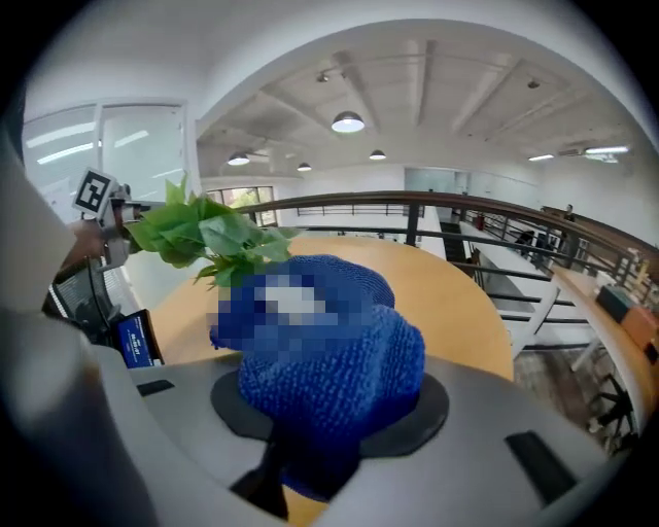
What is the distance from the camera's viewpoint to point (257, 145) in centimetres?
416.3

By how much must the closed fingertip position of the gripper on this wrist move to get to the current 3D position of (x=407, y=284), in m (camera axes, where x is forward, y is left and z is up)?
(0.302, -0.218, -0.003)

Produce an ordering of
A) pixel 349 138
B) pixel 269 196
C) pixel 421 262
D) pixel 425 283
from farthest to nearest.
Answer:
pixel 269 196
pixel 349 138
pixel 421 262
pixel 425 283

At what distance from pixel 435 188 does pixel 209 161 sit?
25.803 ft

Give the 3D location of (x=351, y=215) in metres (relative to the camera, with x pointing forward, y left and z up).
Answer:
(6.659, -0.887, 2.157)

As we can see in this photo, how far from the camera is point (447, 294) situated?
1.130 ft

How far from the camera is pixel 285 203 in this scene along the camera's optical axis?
3.763 ft

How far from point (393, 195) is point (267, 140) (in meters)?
5.39

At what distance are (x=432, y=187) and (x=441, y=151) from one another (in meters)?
1.42

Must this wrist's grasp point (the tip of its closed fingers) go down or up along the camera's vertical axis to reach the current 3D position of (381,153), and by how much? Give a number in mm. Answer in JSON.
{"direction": "up", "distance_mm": 3372}

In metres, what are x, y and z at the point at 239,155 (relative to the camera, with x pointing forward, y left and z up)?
(2.902, 2.154, 2.547)

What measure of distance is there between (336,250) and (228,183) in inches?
213.56

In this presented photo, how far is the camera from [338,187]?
621.5 cm

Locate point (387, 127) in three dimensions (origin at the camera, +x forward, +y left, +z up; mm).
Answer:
(4177, -1939, 4754)

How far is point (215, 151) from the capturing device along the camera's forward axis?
3.38 meters

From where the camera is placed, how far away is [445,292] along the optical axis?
353 millimetres

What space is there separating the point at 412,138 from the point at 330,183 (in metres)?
3.69

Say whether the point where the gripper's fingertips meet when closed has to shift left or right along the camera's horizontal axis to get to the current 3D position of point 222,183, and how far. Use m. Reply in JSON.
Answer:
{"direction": "left", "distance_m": 3.409}

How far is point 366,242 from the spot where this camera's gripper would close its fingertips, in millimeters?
720

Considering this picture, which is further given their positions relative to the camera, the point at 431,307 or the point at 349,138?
the point at 349,138

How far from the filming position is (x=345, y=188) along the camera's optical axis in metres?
6.13

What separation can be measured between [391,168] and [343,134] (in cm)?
224.3

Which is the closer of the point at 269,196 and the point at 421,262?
the point at 421,262

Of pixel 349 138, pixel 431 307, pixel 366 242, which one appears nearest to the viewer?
pixel 431 307

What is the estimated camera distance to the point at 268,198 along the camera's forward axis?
19.832 feet

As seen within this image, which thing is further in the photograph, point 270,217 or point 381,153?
point 270,217

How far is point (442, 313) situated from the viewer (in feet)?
0.96
